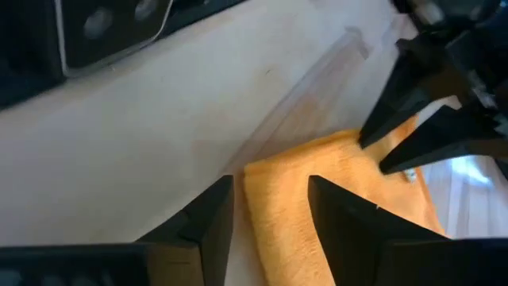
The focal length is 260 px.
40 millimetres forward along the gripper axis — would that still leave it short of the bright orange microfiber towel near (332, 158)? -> yep
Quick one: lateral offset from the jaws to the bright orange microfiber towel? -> 40 millimetres to the right
